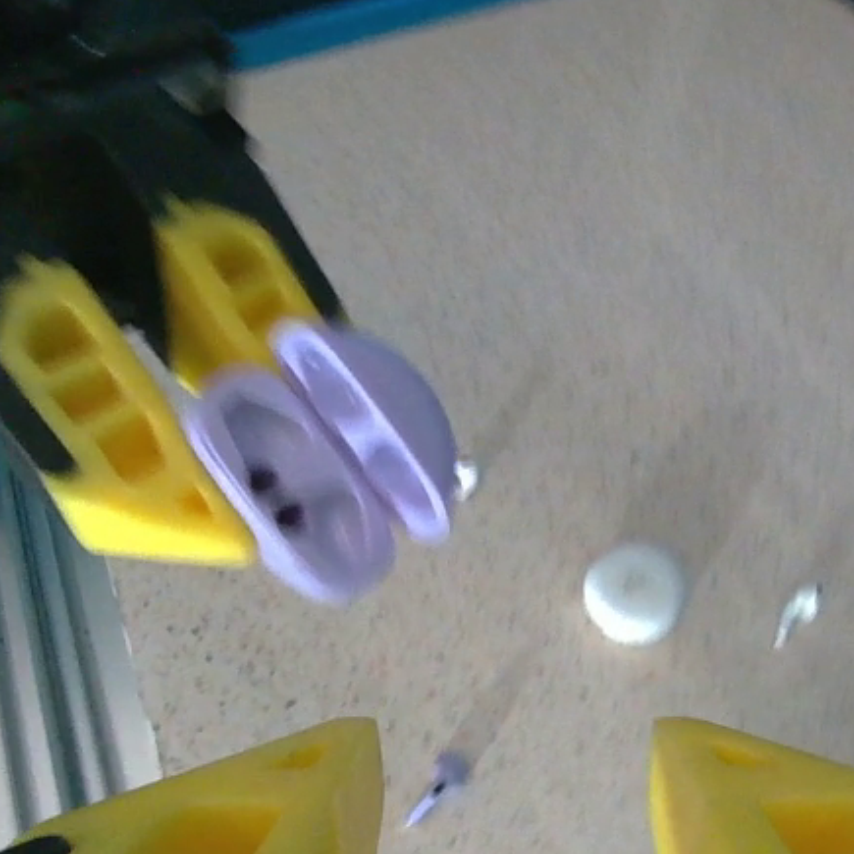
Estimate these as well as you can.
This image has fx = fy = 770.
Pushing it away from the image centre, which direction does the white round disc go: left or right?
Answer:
Right
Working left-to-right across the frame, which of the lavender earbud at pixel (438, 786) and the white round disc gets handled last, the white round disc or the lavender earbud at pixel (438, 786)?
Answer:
The white round disc
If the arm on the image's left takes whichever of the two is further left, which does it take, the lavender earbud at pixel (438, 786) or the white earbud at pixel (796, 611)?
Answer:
The lavender earbud
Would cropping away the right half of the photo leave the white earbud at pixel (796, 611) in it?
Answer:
No
